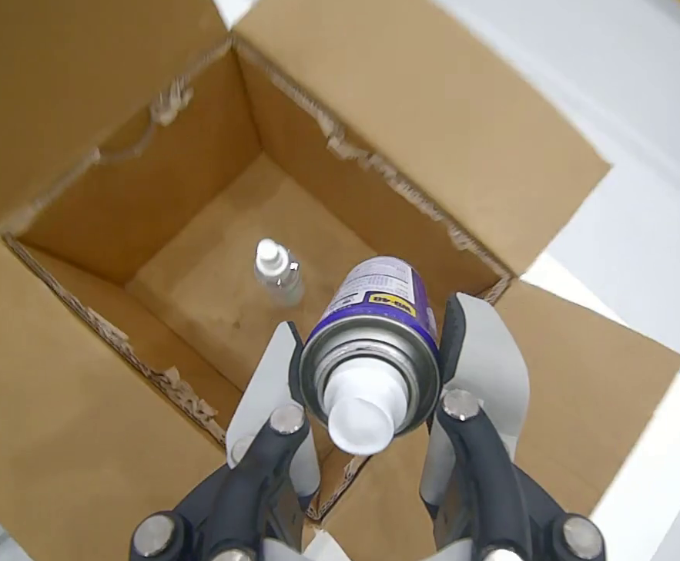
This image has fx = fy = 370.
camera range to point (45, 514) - 22.8 centimeters
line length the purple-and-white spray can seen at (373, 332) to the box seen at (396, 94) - 25.7 centimeters
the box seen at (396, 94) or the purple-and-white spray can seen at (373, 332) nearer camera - the purple-and-white spray can
